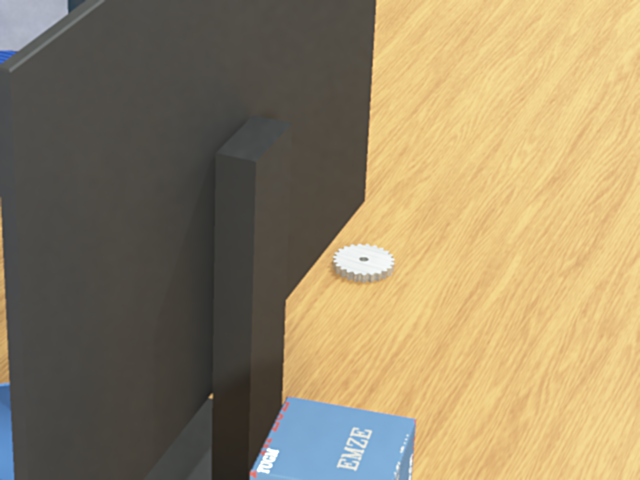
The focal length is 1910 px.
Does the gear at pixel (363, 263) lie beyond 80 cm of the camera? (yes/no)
Yes
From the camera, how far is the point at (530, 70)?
189 cm
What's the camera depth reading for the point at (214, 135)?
109 cm
